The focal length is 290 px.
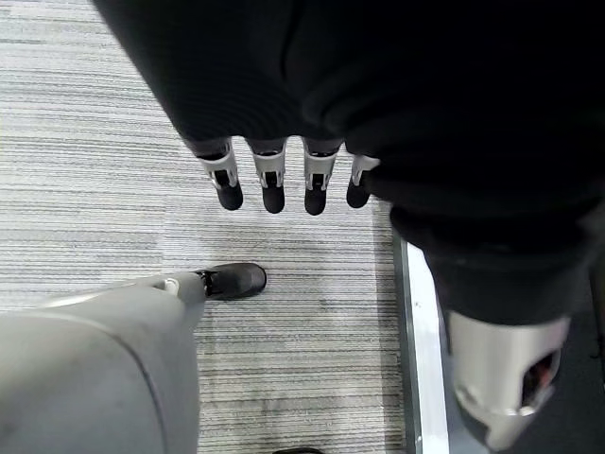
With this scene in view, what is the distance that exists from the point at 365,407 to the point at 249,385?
21.9cm

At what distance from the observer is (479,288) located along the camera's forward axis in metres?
0.063

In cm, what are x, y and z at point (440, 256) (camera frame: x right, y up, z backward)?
(2.9, -0.3, -6.5)

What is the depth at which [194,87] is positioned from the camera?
0.066 meters

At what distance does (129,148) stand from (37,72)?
217 millimetres

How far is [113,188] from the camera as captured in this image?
20.62 inches

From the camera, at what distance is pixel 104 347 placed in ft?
0.476

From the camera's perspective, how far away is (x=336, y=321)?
56.0 cm

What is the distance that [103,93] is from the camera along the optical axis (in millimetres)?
543

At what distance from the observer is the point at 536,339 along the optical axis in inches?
2.58

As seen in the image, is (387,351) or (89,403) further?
(387,351)

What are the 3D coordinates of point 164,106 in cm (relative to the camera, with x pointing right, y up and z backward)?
(-3.8, 3.6, -7.7)

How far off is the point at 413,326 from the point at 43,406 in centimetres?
41.9

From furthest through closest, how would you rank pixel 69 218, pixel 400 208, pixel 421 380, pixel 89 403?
pixel 69 218 → pixel 421 380 → pixel 89 403 → pixel 400 208

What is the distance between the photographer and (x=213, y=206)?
54.9cm

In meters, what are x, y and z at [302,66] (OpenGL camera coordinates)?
(-0.001, 0.032, -0.053)

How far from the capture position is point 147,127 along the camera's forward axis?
54.9cm

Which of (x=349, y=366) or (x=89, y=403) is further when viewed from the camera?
(x=349, y=366)

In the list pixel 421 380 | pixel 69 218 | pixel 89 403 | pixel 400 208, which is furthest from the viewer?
pixel 69 218

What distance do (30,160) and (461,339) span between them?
0.696m

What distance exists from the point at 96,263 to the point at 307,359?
0.403 meters

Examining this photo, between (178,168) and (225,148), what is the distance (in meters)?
0.486

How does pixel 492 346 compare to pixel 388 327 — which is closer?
pixel 492 346
